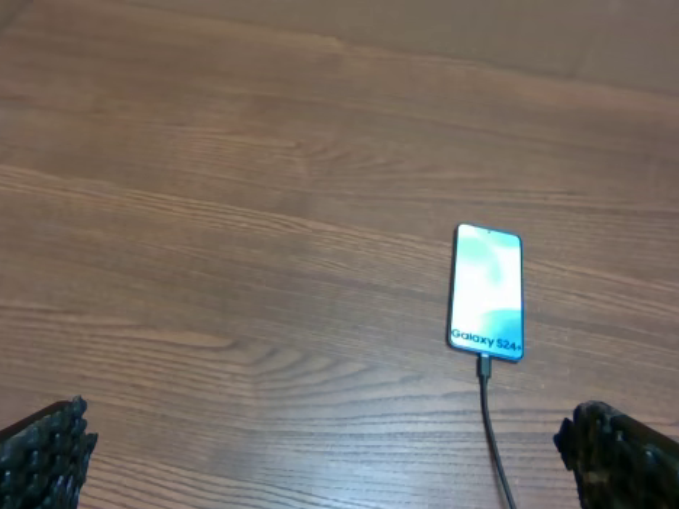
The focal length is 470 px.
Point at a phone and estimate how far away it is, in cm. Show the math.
Pixel: (488, 295)
Endpoints: (451, 292), (523, 292)
Apparent size = 523 - 451 = 72 px
Real size ≈ 7.8 cm
Distance from the camera = focal length * real size / apparent size = 470 * 7.8 / 72 = 50.9 cm
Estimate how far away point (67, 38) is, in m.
0.690
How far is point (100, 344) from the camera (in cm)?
44.1
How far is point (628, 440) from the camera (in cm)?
7.6
